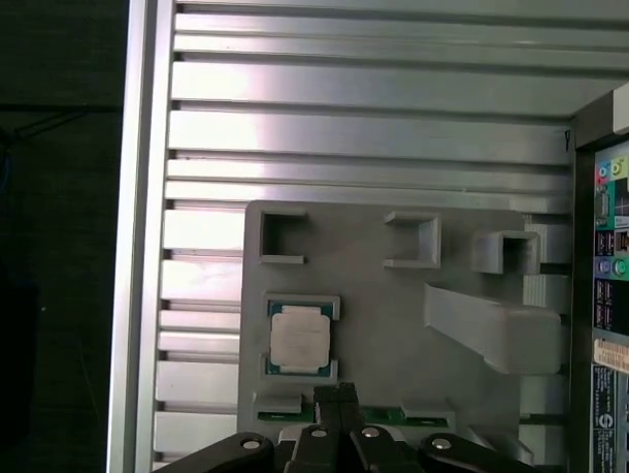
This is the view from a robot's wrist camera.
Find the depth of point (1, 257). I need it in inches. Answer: 46.0 in
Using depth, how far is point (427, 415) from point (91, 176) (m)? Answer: 1.198 m
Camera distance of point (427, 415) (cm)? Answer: 29.1 cm
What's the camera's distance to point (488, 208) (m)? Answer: 0.327 m
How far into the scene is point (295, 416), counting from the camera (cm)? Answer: 29.0 cm
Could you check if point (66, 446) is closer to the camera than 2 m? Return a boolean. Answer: true
